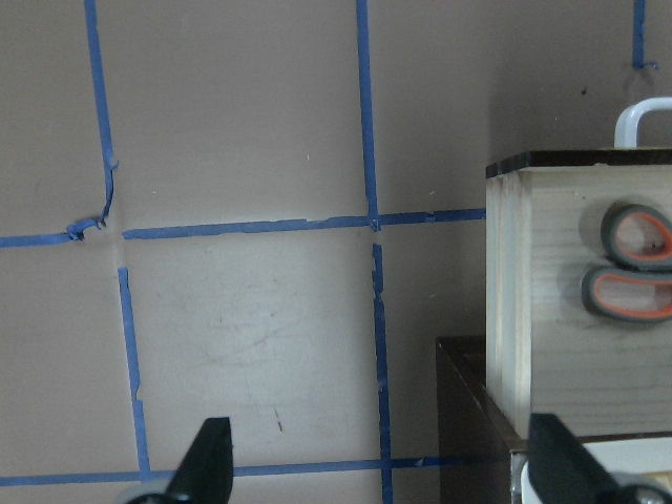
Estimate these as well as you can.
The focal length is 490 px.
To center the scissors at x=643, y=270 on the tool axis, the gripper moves 0.19 metres right and 0.03 metres up.
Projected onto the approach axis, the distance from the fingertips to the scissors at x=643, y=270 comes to 0.17 metres.
